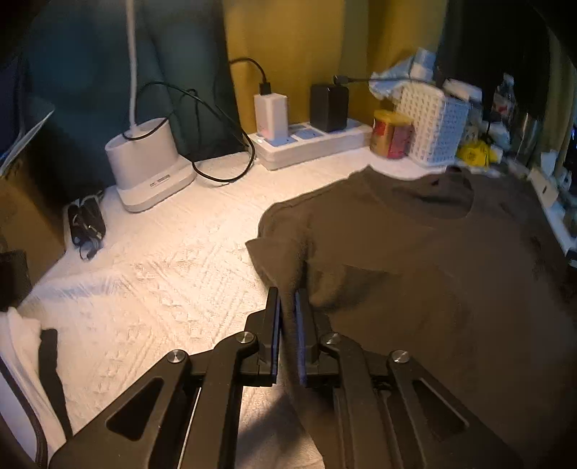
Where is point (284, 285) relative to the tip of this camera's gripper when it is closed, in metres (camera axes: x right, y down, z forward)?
(-0.001, -0.006, 0.003)

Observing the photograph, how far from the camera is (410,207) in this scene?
0.203 m

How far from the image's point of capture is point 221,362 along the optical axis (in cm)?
6.3

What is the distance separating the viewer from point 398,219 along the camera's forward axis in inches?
7.58

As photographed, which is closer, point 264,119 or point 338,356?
point 338,356

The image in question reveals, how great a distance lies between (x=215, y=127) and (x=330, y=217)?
0.202 meters

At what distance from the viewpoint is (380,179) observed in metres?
0.222

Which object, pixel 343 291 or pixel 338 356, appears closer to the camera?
pixel 338 356

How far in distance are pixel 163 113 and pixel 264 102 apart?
131mm

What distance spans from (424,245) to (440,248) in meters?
0.018

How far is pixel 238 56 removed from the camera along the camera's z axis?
0.635 feet

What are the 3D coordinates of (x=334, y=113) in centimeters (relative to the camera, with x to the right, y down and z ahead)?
(6.2, -16.5, 25.5)

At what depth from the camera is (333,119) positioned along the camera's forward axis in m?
0.262

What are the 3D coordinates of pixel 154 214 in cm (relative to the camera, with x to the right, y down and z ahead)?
(-14.1, -2.5, 20.5)

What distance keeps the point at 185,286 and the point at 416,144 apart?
0.335 meters

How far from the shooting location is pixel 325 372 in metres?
0.063

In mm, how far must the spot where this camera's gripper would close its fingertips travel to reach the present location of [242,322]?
35

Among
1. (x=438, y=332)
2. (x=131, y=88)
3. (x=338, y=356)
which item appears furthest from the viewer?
(x=131, y=88)

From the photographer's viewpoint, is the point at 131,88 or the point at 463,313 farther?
the point at 131,88

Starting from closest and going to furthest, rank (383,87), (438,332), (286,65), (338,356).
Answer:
(338,356), (438,332), (286,65), (383,87)

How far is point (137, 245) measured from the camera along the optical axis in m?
0.175

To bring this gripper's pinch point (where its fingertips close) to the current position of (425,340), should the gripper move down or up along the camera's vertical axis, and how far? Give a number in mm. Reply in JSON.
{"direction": "down", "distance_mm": 33}

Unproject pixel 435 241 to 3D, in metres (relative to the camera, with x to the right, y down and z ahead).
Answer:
(0.137, 0.003, 0.173)

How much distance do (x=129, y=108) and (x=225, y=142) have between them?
5.78 inches

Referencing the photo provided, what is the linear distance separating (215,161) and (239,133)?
0.170 feet

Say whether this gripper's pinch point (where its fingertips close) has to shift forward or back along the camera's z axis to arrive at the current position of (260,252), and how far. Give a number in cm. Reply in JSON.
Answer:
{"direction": "forward", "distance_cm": 2.9}

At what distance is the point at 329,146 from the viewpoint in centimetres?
27.2
